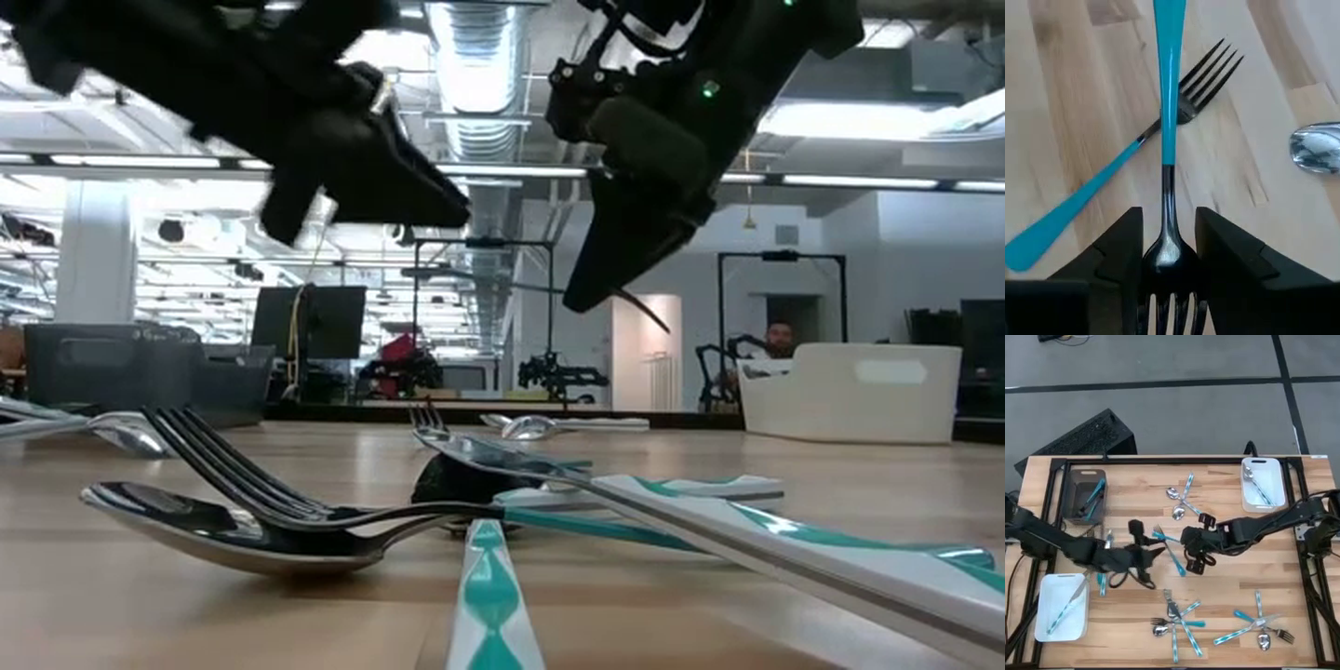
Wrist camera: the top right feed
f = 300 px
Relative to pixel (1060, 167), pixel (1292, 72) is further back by 5.6cm.
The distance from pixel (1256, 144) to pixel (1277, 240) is 6.8cm.
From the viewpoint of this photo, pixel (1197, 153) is 21.5cm away.
